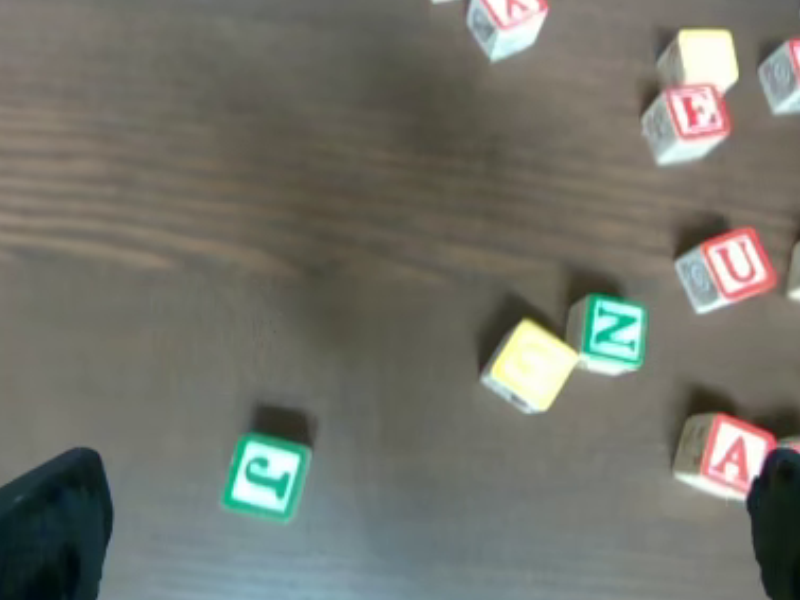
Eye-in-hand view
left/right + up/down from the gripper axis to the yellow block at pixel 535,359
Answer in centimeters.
right 5.0 cm; down 10.9 cm

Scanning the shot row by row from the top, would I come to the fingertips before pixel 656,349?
no

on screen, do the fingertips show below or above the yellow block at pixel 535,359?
below

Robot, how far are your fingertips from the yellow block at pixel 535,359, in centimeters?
~22.1 cm

